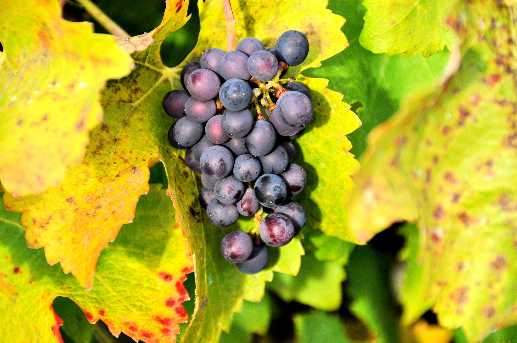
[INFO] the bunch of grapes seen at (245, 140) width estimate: 6.3 cm
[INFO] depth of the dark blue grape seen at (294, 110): 24.0 cm
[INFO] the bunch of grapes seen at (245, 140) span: 11.3 cm
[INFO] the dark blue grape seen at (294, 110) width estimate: 1.7 cm
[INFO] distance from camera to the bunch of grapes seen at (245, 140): 25.5 cm
